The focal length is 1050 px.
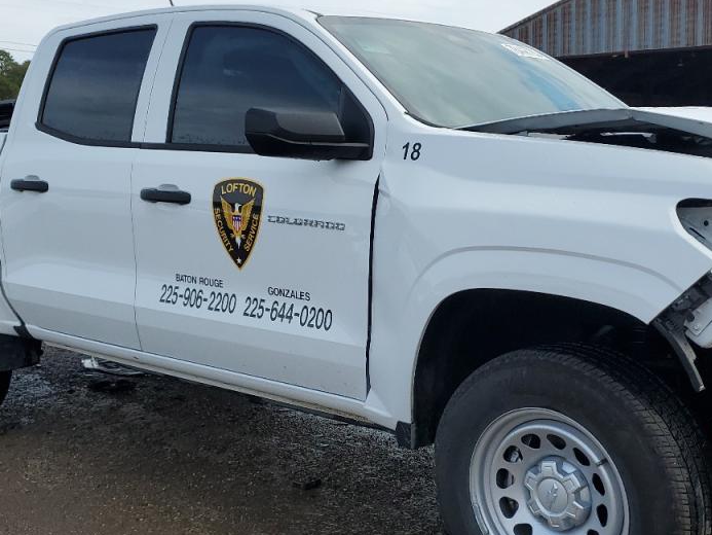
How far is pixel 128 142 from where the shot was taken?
4.52 meters

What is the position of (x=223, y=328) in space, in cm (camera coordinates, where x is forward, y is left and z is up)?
(403, 51, -24)

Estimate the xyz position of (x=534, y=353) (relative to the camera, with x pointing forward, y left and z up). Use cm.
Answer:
(321, -55, -26)

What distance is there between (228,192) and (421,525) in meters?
1.55

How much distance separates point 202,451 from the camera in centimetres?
528

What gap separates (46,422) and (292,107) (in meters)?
2.78

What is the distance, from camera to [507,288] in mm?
3158

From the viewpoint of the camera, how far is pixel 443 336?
3514 millimetres

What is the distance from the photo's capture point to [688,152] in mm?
3076

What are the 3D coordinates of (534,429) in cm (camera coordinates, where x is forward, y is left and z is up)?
(322, -56, -50)

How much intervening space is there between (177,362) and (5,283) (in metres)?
1.25

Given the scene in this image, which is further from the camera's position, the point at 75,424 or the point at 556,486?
the point at 75,424

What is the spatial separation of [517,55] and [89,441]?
2.91 m

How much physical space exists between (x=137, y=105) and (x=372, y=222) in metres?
1.49

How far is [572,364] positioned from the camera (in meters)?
3.09

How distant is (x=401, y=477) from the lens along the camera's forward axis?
4836mm

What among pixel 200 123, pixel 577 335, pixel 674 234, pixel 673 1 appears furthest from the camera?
pixel 673 1

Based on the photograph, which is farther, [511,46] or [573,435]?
[511,46]

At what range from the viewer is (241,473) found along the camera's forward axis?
4940 mm

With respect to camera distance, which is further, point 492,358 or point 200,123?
point 200,123

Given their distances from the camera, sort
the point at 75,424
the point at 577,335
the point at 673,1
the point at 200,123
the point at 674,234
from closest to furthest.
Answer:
the point at 674,234 < the point at 577,335 < the point at 200,123 < the point at 75,424 < the point at 673,1

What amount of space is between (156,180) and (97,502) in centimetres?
145

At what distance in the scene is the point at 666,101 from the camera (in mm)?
32870
